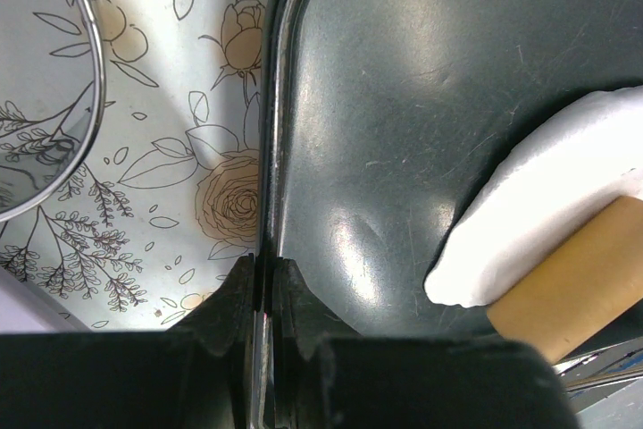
How far should I advance the hand so its fingertips are level with the small rolling pin?
0.7 inches
In this picture, the small rolling pin is left of the gripper or right?
A) left
B) right
B)
